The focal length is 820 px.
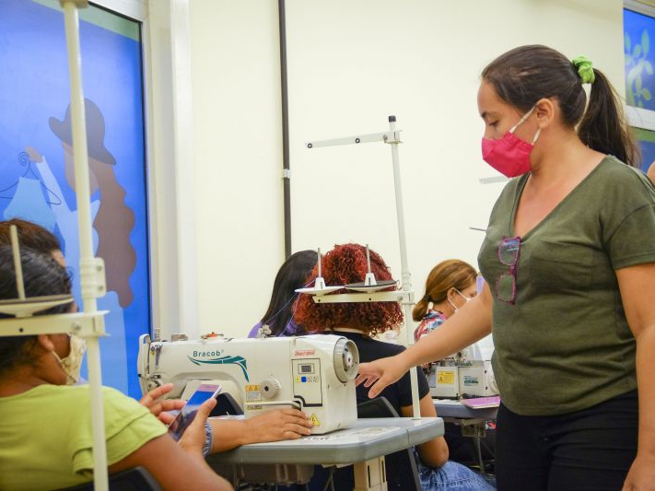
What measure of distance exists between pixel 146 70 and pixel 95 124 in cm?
41

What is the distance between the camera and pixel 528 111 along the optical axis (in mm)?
1564

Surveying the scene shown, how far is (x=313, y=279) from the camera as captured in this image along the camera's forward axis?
2.74 m

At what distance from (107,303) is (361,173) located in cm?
169

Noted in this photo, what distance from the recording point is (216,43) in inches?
155

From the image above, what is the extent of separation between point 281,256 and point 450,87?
164 cm

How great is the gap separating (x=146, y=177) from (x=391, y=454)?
1986mm

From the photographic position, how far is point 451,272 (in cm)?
392

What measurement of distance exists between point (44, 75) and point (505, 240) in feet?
7.63

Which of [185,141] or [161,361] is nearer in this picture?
[161,361]

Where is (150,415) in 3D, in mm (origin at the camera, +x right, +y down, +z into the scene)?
(-307, 296, 1420)

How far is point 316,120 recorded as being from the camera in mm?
4351

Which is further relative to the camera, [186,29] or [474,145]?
[474,145]

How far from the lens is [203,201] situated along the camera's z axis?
12.6 feet

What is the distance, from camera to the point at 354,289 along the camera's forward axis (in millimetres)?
2291

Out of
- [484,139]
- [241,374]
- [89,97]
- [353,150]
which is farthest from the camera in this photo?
[353,150]

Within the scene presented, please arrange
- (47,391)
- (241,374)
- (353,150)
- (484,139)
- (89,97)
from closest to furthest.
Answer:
(47,391) → (484,139) → (241,374) → (89,97) → (353,150)

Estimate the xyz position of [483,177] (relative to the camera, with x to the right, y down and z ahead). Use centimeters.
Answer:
(98, -43, 516)

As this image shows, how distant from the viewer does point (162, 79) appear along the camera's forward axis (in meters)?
3.74

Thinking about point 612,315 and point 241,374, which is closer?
point 612,315

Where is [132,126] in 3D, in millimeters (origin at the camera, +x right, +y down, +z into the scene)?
(-878, -534, 3682)

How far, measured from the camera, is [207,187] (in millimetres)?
3849

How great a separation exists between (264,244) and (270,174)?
1.18 feet
